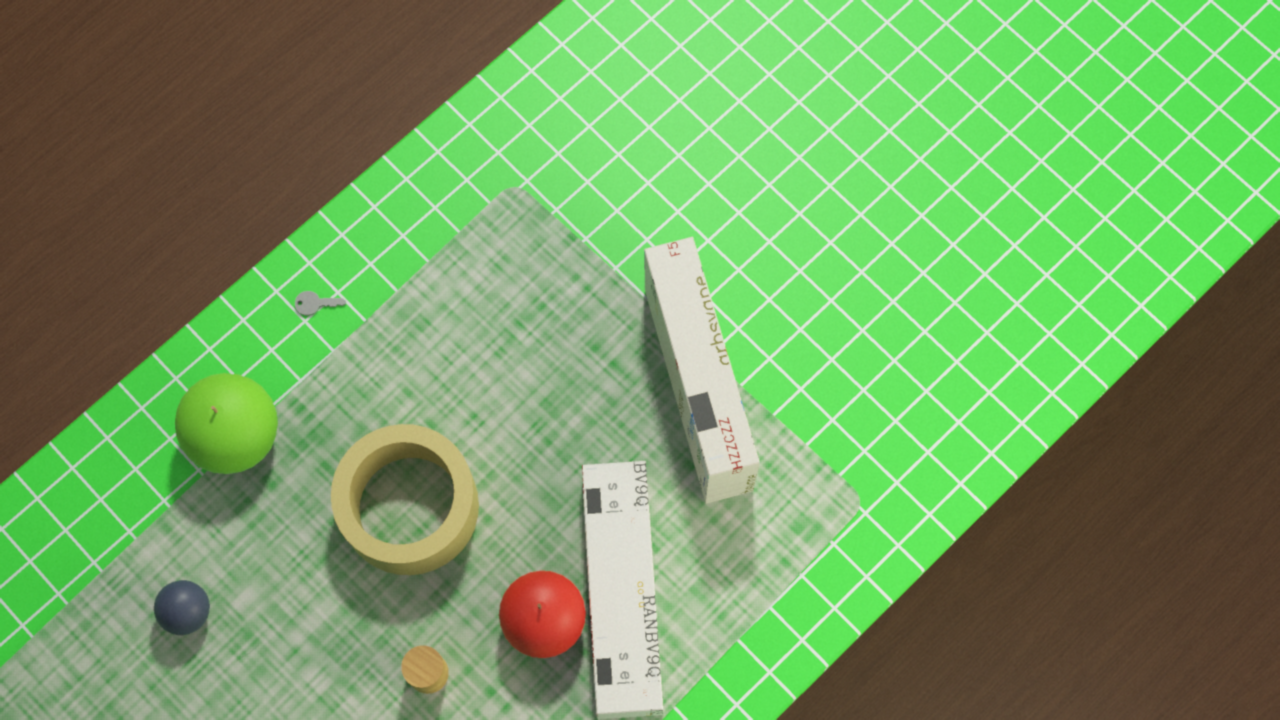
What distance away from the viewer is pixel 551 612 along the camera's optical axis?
1310 mm

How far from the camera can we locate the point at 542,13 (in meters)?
2.274

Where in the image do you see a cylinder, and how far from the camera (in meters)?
[425, 669], 1.317 meters

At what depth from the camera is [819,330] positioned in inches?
56.30

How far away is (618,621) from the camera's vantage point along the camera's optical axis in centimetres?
132.8

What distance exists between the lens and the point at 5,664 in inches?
53.47

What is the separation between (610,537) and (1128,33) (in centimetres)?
59.2

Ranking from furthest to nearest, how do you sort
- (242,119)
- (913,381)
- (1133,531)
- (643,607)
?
(242,119), (1133,531), (913,381), (643,607)

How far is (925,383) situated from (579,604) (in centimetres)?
31.8

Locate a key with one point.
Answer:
(315, 303)

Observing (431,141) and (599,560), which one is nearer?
(599,560)

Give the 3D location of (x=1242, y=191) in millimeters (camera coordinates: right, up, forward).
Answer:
(474, 132, 1461)

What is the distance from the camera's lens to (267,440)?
1.362 m

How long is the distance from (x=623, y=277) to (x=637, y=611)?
0.269 meters

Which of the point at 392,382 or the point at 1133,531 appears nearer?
the point at 392,382

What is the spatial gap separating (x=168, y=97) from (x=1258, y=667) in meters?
1.423

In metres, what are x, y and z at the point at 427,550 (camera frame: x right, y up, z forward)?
(-0.152, -0.136, 1.332)

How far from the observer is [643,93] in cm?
148.9

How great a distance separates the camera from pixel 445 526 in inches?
52.63
